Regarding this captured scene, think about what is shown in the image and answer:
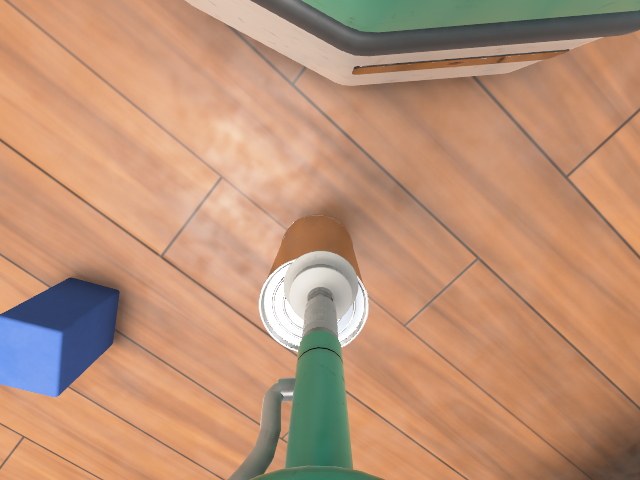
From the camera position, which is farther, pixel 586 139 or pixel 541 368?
pixel 541 368

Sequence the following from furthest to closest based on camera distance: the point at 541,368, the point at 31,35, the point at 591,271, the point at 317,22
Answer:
the point at 541,368
the point at 591,271
the point at 31,35
the point at 317,22

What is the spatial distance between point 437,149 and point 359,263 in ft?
0.485

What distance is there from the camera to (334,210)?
0.347 meters

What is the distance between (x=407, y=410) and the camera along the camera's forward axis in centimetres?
42.8

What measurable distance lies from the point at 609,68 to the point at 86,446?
78.1 cm

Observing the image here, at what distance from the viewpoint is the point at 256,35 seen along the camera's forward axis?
0.250 meters

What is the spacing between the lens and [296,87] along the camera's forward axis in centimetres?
31.1

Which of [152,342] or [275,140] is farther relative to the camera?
[152,342]

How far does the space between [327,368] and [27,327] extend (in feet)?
1.084

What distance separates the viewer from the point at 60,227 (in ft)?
1.168

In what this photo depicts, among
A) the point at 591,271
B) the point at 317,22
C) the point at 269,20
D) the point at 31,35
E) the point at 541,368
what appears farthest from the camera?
the point at 541,368

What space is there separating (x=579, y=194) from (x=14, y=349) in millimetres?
589

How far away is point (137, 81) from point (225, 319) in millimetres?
273

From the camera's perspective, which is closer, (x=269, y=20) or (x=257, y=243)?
(x=269, y=20)

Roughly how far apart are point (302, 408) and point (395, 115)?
0.297 m

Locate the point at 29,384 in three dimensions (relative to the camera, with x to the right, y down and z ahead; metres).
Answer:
(-0.285, 0.142, 0.310)

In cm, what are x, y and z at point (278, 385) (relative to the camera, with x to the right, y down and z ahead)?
(-1.4, 5.0, 10.8)

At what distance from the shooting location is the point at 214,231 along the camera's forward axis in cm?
35.6

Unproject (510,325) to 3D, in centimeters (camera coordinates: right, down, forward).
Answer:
(23.4, 10.5, 38.8)

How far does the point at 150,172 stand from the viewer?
337 mm

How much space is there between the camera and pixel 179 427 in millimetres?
440

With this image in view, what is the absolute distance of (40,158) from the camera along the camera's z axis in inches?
13.14
